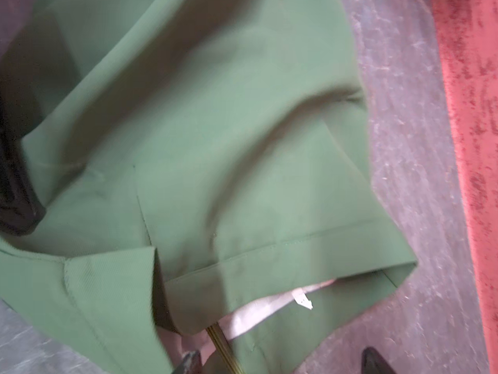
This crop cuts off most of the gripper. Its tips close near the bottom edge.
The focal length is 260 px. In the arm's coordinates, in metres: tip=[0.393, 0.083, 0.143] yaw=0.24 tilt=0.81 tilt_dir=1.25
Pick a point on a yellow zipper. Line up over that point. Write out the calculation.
Yellow zipper: at (232, 362)
Spot straight below the gripper: (205, 320)
Error right in the picture ≈ 0.028 m
Error up in the picture ≈ -0.034 m
Picture right, in the arm's axes = (cos(yaw), sin(yaw)) = (cos(0.24), sin(0.24)) = (0.971, 0.238)
Picture up, in the arm's axes = (-sin(yaw), cos(yaw)) = (-0.238, 0.971)
Move = error right × picture right + error up × picture up = 0.028 × (0.971, 0.238) + (-0.034) × (-0.238, 0.971) = (0.035, -0.026) m
Goal = tip + move = (0.393, 0.083) + (0.035, -0.026) = (0.428, 0.057) m
Length of the move = √(0.035² + (-0.026)²) = 0.044 m
Lined up before the move (within 0.02 m)? 0.044 ≥ 0.02, so no
